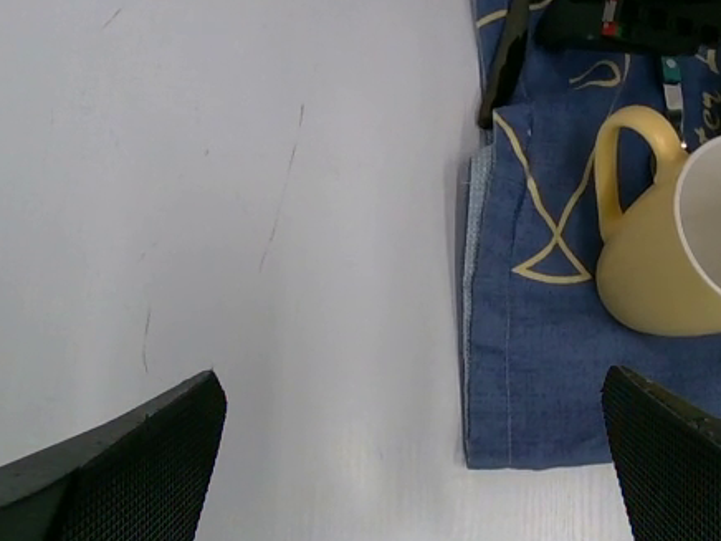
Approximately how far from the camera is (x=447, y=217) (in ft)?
1.16

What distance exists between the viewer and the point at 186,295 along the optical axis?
330mm

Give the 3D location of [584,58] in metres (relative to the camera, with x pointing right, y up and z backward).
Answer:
(0.132, 0.124, -0.375)

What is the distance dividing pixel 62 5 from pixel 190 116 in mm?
94

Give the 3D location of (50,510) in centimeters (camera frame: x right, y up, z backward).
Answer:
(-3.8, -3.0, -8.1)

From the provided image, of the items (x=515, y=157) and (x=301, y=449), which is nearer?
(x=301, y=449)

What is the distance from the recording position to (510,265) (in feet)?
1.10

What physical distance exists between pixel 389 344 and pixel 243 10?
0.21 metres

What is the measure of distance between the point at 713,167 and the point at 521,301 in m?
0.11

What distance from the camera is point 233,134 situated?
0.36 metres

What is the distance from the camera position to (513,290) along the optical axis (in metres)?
0.33

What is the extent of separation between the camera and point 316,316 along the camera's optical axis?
0.33 meters

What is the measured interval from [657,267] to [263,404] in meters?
0.19

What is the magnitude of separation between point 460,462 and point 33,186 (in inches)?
10.04

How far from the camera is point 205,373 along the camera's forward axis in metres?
0.15

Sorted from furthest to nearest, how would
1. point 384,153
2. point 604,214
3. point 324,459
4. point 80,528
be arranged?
point 384,153 → point 604,214 → point 324,459 → point 80,528

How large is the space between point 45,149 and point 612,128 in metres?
0.28

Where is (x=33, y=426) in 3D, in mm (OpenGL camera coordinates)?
(-150, -72, -308)

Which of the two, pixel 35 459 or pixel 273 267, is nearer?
pixel 35 459

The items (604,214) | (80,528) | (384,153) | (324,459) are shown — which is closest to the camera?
(80,528)

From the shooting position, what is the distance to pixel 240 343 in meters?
0.33

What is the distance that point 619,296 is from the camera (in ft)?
1.04

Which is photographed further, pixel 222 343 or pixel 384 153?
pixel 384 153
